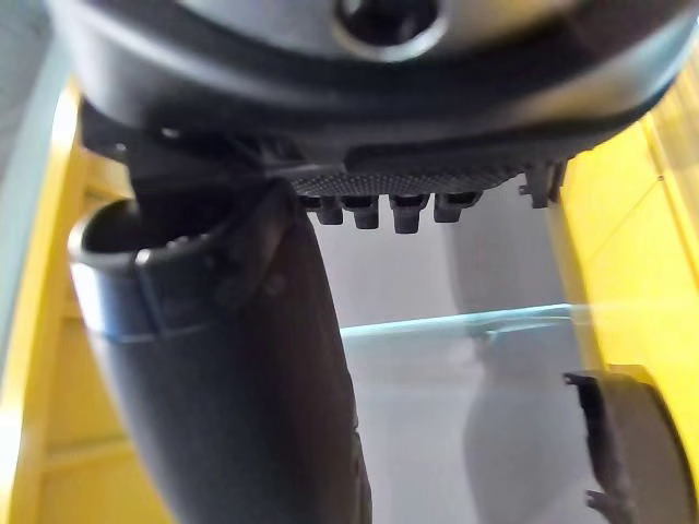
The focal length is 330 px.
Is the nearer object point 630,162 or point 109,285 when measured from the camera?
point 109,285

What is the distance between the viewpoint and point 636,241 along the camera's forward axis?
7.2 centimetres

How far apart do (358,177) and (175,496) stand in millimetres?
59

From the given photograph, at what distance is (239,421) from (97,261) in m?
0.03

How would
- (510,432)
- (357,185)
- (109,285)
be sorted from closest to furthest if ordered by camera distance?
(109,285), (357,185), (510,432)

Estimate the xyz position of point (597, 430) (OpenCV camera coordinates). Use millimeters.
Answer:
(51, 34, 70)

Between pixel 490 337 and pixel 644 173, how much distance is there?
10.3cm

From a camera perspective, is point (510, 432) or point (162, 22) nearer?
point (162, 22)

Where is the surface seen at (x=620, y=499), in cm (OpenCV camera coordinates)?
(5.0, 4.4, 6.1)

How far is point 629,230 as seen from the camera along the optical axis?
7.3cm

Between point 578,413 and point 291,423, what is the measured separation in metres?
0.12

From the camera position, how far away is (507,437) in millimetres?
140

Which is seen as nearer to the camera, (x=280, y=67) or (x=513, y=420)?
(x=280, y=67)

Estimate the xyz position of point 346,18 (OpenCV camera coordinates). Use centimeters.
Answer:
(-0.1, -3.6, 4.8)

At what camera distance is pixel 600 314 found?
99mm

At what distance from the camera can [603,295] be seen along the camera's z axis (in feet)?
0.32

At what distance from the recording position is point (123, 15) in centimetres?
4.4

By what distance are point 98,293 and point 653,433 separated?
3.75 inches

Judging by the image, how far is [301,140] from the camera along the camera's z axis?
0.155 feet

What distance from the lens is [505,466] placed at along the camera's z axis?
0.14 meters

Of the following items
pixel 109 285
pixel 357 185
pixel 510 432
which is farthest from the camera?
pixel 510 432

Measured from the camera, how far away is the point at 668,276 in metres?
0.06

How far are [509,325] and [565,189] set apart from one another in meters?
0.07
